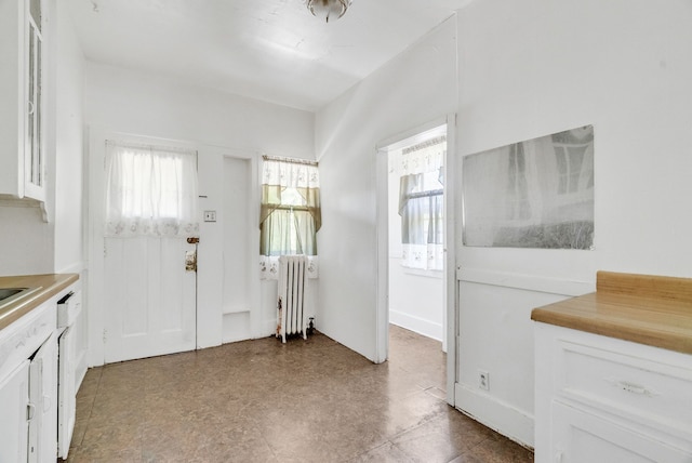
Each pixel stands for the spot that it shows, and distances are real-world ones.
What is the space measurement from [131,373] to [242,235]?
5.39ft

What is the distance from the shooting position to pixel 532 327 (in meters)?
1.80

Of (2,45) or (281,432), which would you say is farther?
(281,432)

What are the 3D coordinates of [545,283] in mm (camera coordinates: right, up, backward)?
(1077, -283, -1705)

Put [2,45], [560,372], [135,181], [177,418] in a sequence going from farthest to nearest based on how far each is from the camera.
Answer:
[135,181] → [177,418] → [2,45] → [560,372]

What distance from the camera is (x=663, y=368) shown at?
0.86m

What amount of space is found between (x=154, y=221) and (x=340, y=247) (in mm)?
1902

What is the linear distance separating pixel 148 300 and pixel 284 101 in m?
2.62

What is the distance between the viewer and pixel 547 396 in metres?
1.09

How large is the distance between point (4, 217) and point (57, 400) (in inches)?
40.7

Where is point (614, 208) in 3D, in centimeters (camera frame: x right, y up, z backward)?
(125, 11, -147)

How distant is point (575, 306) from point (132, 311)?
11.5 feet

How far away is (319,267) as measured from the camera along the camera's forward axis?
396 cm

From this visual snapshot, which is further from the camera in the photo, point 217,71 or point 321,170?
point 321,170

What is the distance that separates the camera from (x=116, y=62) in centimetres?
292

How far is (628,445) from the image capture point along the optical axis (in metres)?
0.92

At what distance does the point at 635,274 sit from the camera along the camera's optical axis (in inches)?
54.7

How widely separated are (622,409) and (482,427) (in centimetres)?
126

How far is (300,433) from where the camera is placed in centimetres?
193

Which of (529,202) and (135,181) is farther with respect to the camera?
(135,181)

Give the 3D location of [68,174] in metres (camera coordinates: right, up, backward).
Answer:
(-1.99, 0.41, -2.27)

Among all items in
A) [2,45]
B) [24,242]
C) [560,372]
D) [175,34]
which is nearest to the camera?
[560,372]

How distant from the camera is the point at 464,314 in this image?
2.18 metres
